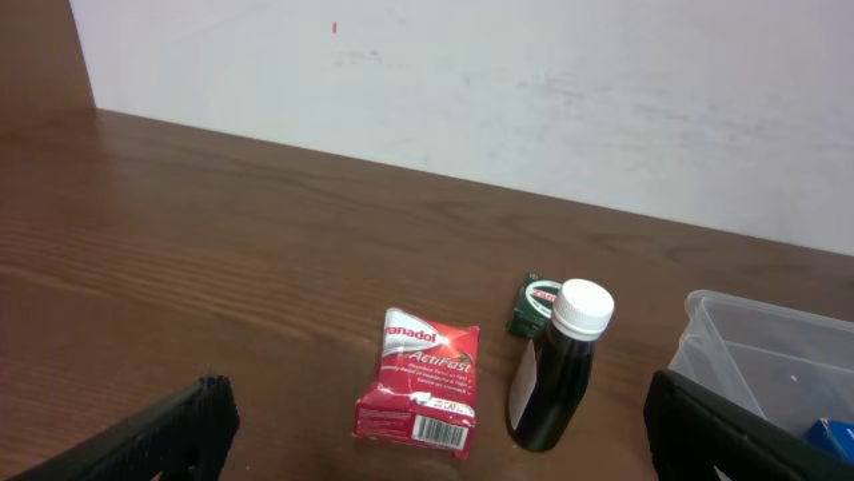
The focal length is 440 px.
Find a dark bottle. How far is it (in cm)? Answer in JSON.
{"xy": [553, 373], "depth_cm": 24.0}
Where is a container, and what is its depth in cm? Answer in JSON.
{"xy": [766, 353], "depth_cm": 28.6}
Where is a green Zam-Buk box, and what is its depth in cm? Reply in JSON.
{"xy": [538, 293], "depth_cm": 37.2}
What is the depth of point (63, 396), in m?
0.258
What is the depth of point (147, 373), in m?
0.279
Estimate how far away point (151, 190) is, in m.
0.470
